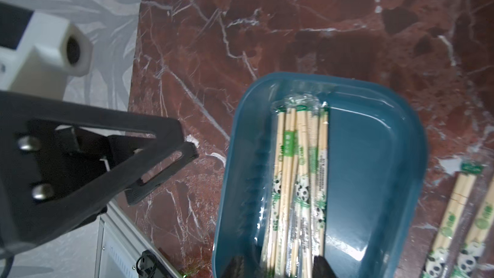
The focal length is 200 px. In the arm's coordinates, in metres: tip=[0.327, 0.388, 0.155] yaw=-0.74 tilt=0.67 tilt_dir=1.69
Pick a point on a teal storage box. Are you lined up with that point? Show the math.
Teal storage box: pixel (369, 170)
Spot straight below the gripper: (347, 192)
Gap right in the image ≈ 0.021 m
Gap up in the image ≈ 0.025 m
Image right, in the arm's axes = (cos(yaw), sin(yaw)) = (cos(-0.74), sin(-0.74)) = (0.738, -0.674)
Image up, in the arm's axes = (-sin(yaw), cos(yaw)) = (0.674, 0.738)
Move = gap right · image right + gap up · image up = 0.021 · (0.738, -0.674) + 0.025 · (0.674, 0.738) = (0.032, 0.004) m
New position = tip + move = (0.327, 0.388) + (0.032, 0.004) = (0.359, 0.392) m
Distance to move = √(0.032² + 0.004²) = 0.032 m
Lined up (within 0.02 m)? 0.032 ≥ 0.02, so no
